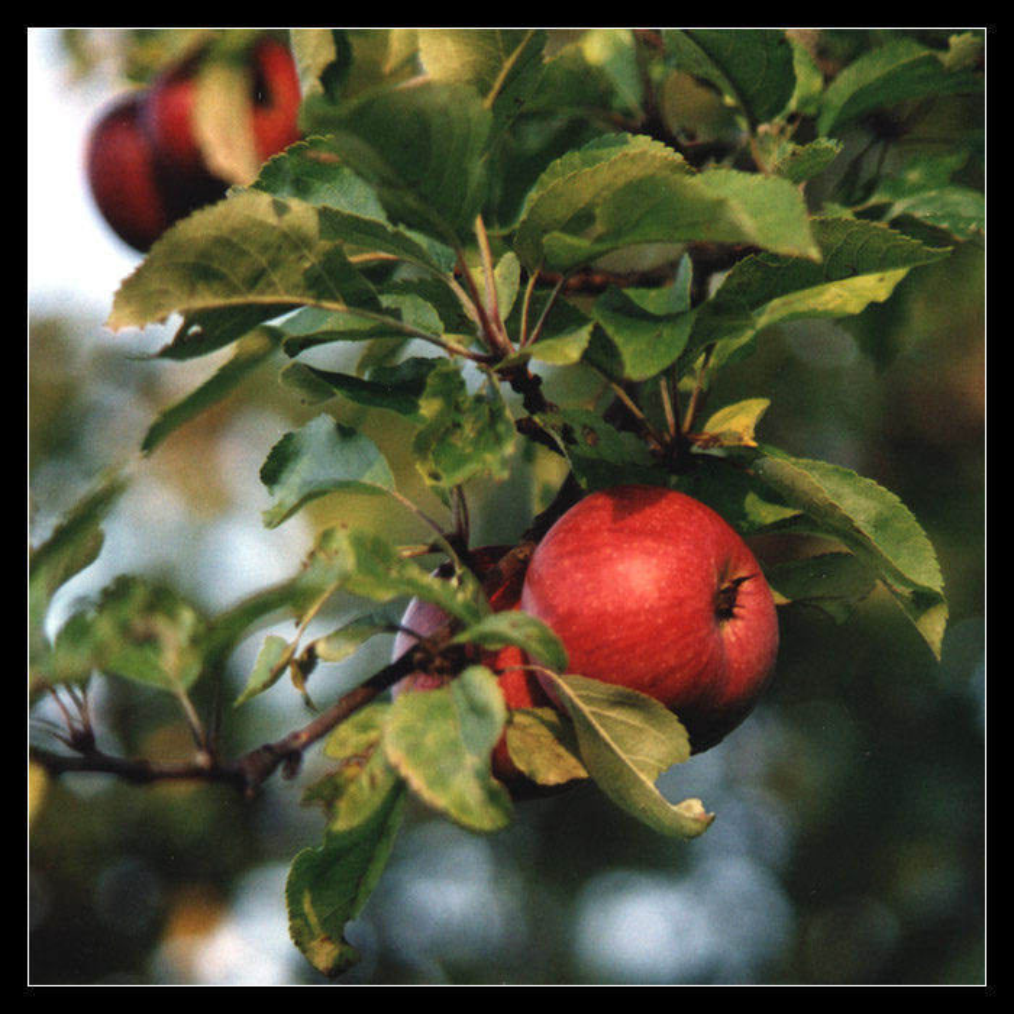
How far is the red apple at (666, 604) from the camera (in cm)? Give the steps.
Edge pixels: (548, 532), (768, 677)
Actual size ≈ 6.1 cm
Size in pixels = sqrt((768 - 548)^2 + (677 - 532)^2) = 263 px
Focal length ≈ 3980 px
Distance from the camera = focal length * actual size / size in pixels = 3980 * 6.1 / 263 = 92.3 cm
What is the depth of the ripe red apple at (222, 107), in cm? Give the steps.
Edge pixels: (148, 145), (301, 98)
Actual size ≈ 4.9 cm
Size in pixels = sqrt((301 - 148)^2 + (145 - 98)^2) = 160 px
Distance from the camera = focal length * actual size / size in pixels = 3980 * 4.9 / 160 = 121.9 cm
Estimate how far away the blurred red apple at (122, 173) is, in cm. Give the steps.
Edge pixels: (111, 105), (144, 253)
Actual size ≈ 5.1 cm
Size in pixels = sqrt((144 - 111)^2 + (253 - 105)^2) = 152 px
Distance from the camera = focal length * actual size / size in pixels = 3980 * 5.1 / 152 = 133.5 cm
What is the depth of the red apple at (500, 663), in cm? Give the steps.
Edge pixels: (480, 547), (531, 799)
Actual size ≈ 6.0 cm
Size in pixels = sqrt((531 - 480)^2 + (799 - 547)^2) = 257 px
Distance from the camera = focal length * actual size / size in pixels = 3980 * 6.0 / 257 = 92.9 cm
